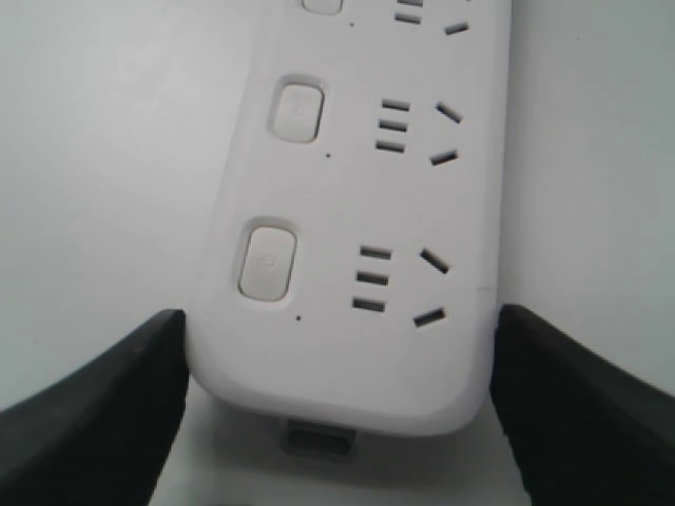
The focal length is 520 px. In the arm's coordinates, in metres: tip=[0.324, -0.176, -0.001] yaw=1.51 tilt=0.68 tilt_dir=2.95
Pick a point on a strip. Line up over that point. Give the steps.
Strip: at (348, 349)
Where the gripper would land: (342, 367)
Gap right in the picture ≈ 0.000 m
Gap up in the picture ≈ 0.003 m
Picture right, in the arm's axes = (cos(yaw), sin(yaw)) = (cos(1.51), sin(1.51)) = (0.061, 0.998)
Picture up, in the arm's axes = (-sin(yaw), cos(yaw)) = (-0.998, 0.061)
Move = gap right × picture right + gap up × picture up = 0.000 × (0.061, 0.998) + 0.003 × (-0.998, 0.061) = (-0.003, 0.000) m
Goal = tip + move = (0.324, -0.176) + (-0.003, 0.000) = (0.321, -0.176) m
Length of the move = √((-0.003)² + 0.000²) = 0.003 m
Already lined up (within 0.02 m)? 0.003 < 0.02, so yes
